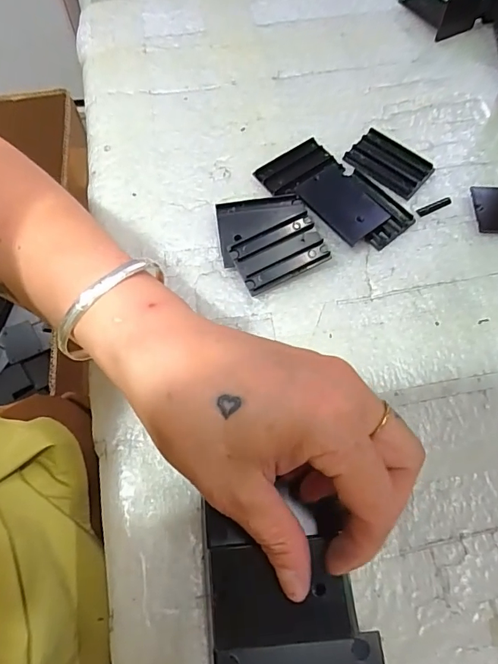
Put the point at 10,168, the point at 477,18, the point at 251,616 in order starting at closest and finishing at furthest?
the point at 251,616 < the point at 10,168 < the point at 477,18

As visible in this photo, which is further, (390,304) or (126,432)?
(390,304)

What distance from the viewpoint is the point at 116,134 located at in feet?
1.091

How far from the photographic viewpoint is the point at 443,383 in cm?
26.0

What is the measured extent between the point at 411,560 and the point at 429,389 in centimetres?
9.0

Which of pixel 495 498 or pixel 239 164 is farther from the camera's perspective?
pixel 239 164

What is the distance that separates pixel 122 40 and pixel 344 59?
182 millimetres

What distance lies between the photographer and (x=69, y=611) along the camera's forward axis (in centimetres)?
28.1

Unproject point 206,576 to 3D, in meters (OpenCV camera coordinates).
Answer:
(-0.021, 0.118, 0.220)

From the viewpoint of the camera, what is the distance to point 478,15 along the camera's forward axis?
1.233 ft

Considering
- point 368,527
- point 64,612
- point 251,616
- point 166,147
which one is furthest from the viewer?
point 166,147

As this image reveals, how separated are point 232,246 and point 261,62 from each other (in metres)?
0.182

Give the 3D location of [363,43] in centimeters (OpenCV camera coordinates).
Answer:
(9.3, -23.5, 37.3)

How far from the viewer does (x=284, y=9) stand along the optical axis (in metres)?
0.390

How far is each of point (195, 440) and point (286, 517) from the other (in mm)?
50

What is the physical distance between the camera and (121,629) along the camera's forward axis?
0.211 metres

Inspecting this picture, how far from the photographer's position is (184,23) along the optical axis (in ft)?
1.260

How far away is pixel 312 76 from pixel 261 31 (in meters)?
0.069

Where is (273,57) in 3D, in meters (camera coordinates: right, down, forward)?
(0.020, -0.218, 0.363)

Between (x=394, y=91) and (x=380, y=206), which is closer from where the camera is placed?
(x=380, y=206)

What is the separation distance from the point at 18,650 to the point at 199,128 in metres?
0.337

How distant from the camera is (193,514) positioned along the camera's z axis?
232 mm

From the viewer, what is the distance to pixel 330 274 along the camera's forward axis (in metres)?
0.289
